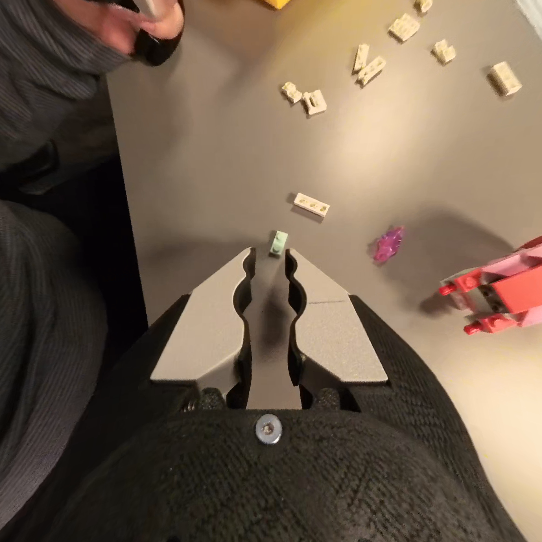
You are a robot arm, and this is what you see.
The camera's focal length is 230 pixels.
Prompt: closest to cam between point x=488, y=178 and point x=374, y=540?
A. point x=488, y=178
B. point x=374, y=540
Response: B

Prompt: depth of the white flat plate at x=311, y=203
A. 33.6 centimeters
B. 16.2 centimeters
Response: B

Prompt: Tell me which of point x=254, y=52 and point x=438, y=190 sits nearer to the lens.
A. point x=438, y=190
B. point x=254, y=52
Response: A

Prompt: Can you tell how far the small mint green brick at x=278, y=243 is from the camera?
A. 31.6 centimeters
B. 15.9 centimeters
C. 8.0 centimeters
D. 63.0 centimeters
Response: B

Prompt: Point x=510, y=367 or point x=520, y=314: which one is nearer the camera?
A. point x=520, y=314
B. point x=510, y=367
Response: A

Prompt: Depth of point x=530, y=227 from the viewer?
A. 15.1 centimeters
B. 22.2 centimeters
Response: A

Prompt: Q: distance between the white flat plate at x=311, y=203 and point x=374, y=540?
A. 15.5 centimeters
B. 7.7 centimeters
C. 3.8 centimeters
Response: A

